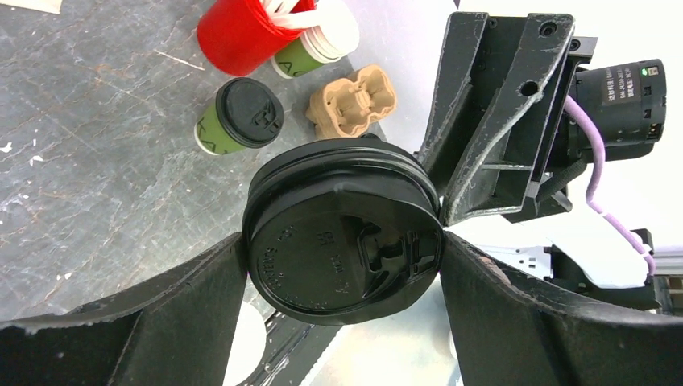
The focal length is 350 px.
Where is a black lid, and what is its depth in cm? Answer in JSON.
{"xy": [250, 108], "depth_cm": 43.0}
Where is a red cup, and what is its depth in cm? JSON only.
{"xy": [240, 38], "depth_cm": 47.4}
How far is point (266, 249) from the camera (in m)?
0.130
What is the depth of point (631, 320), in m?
0.054
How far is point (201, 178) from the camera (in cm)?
49.2
